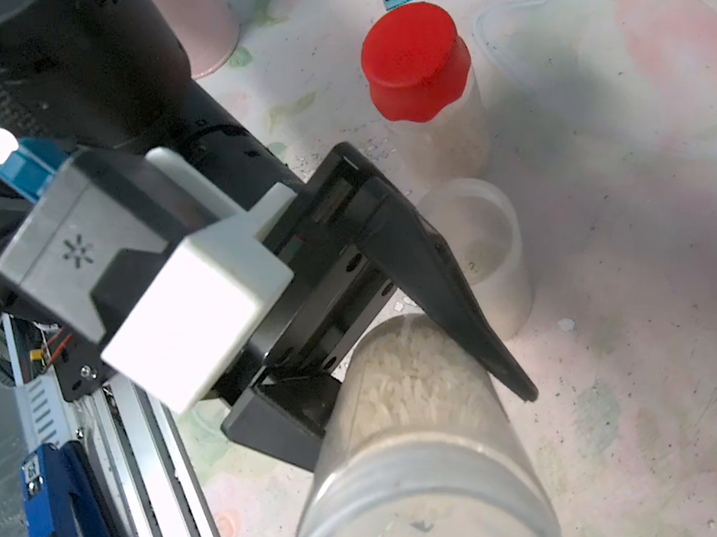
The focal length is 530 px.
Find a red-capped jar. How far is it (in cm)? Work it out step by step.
Position in the image: (417, 58)
Edges: (377, 108), (475, 81)
Apparent span = √((475 − 377)² + (108 − 81)²) = 102 px
Physical span ≈ 6.8 cm
Depth = focal length × physical span ÷ apparent span = 530 × 6.8 ÷ 102 = 35.3 cm
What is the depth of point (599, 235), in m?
0.404
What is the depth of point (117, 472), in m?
0.455
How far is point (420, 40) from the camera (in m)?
0.339
